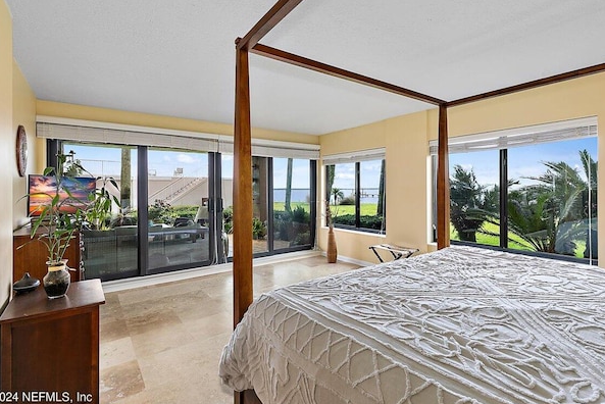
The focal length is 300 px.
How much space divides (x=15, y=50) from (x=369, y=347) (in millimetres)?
3237

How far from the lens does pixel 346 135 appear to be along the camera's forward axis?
17.9ft

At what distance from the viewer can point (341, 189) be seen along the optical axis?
5.72m

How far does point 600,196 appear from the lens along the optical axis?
2754 millimetres

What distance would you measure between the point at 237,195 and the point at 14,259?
189cm

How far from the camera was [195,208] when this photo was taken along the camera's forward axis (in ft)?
15.7

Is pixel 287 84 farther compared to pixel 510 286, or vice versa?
pixel 287 84

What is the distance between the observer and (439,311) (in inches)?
50.0

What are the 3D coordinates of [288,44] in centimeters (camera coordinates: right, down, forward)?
(-11, -120, 230)

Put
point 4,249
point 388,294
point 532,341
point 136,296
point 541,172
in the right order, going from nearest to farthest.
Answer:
point 532,341 < point 388,294 < point 4,249 < point 541,172 < point 136,296

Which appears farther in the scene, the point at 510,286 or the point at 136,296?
the point at 136,296

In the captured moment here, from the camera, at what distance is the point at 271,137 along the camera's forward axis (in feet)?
17.8

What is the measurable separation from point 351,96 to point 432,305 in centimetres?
280

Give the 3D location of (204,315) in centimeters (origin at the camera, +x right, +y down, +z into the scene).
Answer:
(-102, 119, 322)

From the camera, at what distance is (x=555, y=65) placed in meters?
2.59

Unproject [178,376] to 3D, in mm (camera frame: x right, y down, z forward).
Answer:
(-877, 1236, 2182)

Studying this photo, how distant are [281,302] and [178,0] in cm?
178

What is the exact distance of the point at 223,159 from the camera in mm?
4935

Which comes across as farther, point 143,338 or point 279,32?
point 143,338

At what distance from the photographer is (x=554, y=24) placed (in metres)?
1.95

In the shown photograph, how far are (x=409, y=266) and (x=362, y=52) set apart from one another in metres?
1.68

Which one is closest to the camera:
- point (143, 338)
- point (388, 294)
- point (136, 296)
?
point (388, 294)

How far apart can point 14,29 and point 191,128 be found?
8.59 feet
